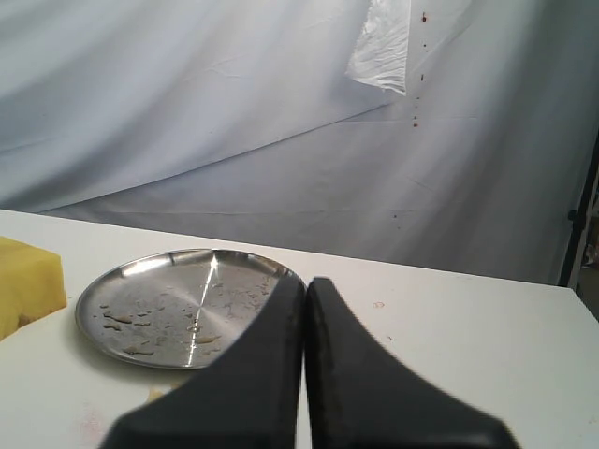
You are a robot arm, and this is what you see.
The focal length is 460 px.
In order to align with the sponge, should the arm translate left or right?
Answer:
left
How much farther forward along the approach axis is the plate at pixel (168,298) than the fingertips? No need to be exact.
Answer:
about 14in
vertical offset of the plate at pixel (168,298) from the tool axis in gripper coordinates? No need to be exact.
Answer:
8in down
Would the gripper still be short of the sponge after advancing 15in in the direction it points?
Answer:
nope
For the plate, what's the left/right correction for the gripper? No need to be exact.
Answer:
6in left
